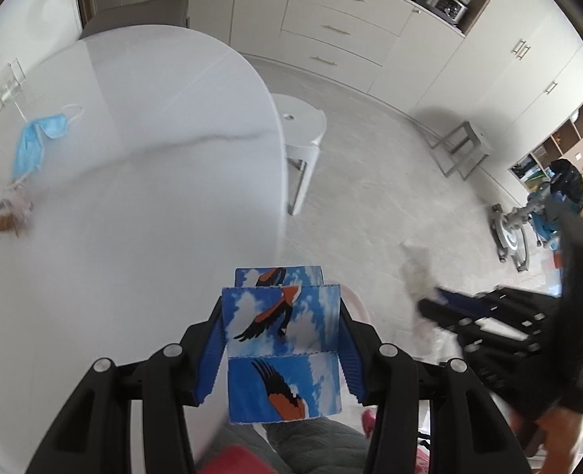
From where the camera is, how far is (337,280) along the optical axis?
1084 millimetres

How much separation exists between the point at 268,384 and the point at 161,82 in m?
0.488

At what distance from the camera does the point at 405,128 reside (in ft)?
5.541

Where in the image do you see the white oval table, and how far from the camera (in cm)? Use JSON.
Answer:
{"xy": [144, 194], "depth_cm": 26.1}

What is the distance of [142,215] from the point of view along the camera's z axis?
0.823 feet

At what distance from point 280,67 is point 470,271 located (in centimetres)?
206.4

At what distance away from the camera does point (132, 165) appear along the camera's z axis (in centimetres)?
27.0

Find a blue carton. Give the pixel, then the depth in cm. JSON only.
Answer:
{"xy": [280, 330], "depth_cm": 9.5}

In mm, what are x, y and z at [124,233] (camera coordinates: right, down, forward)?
(-193, -6, 238)

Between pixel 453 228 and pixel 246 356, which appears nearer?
pixel 246 356

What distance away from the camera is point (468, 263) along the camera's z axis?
1352 mm

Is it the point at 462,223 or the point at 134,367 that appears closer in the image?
the point at 134,367

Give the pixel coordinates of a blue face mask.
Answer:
[38, 140]

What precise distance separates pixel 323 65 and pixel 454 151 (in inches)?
51.86

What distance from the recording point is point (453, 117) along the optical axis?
1535mm

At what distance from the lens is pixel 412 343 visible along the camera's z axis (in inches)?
41.34

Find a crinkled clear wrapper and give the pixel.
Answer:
(10, 214)

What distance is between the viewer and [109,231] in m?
0.234

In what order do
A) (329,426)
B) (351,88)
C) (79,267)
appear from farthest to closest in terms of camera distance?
(351,88) > (329,426) > (79,267)

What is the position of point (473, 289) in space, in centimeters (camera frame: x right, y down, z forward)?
(123.2, 33.1, 129.2)

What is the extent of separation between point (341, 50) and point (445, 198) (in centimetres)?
131.1
